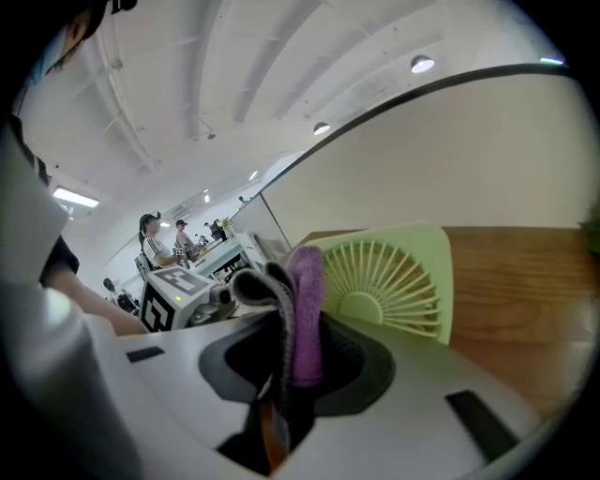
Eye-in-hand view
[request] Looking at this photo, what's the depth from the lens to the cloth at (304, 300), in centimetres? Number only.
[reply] 9.6
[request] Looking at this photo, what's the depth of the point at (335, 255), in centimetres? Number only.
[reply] 12.1
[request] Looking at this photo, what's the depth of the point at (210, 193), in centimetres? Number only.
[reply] 388.4
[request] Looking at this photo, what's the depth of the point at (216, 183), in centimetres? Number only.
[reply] 342.1
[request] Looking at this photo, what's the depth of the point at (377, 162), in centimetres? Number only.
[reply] 26.1
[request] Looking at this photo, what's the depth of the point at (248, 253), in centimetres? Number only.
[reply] 101.6
